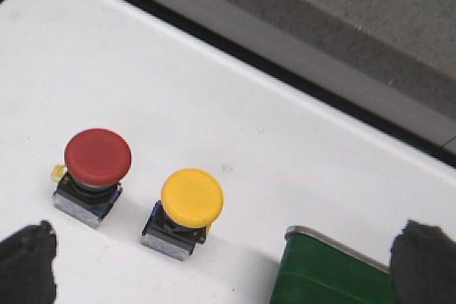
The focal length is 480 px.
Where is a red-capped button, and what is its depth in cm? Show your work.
Location: (97, 155)
Edge pixels: (64, 157), (130, 157)
Size in the image = 130 - 64 = 66 px
Real size ≈ 3.7 cm
Depth = focal length * real size / size in the image = 480 * 3.7 / 66 = 26.9 cm
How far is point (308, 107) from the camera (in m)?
0.45
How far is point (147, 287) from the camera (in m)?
0.33
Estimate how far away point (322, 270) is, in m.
0.29
